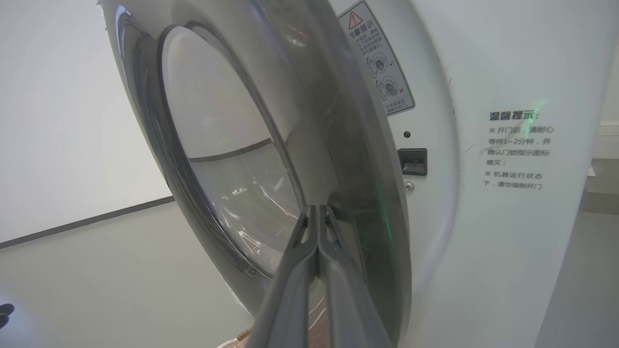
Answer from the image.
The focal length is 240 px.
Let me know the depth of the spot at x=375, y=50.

about 15.7 cm

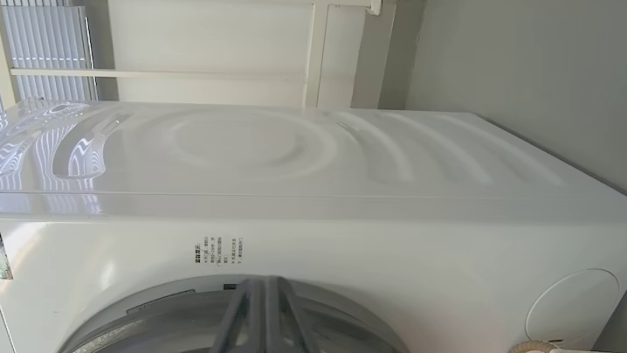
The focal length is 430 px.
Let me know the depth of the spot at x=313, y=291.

about 38.3 cm

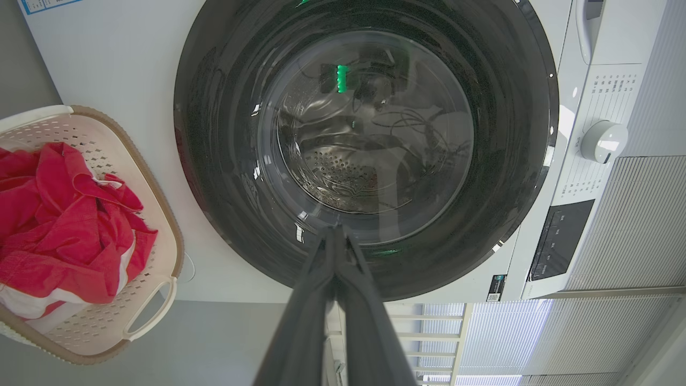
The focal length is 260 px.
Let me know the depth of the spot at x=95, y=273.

about 27.3 cm

